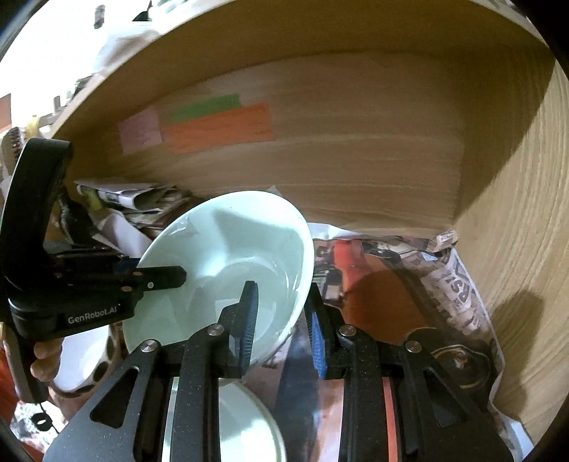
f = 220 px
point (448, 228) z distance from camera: 30 cm.
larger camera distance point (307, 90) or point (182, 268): Point (307, 90).
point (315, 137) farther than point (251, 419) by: 16 cm.
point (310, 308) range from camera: 9 cm.
